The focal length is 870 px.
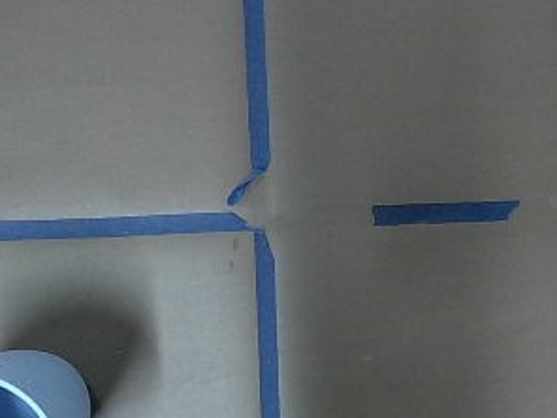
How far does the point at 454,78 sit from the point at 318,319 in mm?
139

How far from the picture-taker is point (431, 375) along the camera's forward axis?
45.0 centimetres

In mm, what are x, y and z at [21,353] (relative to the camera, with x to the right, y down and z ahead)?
(-128, 71, 429)

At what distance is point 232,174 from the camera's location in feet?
1.468

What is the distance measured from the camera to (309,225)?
448mm

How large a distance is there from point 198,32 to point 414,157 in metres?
0.124

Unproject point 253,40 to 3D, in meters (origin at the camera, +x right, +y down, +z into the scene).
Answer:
(-0.013, -0.083, 0.445)

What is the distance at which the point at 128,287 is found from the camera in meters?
0.451

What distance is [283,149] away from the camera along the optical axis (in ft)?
1.465

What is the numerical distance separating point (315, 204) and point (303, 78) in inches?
2.47

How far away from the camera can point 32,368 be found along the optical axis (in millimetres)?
398

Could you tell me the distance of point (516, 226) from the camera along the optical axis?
446 millimetres

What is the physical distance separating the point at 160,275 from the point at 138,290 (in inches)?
0.56

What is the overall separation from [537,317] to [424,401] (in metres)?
0.073

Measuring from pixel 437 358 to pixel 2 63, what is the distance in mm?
267

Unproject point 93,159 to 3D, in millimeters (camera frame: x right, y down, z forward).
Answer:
(-94, -25, 448)

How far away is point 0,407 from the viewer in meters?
0.456

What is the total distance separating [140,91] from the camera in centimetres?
44.6
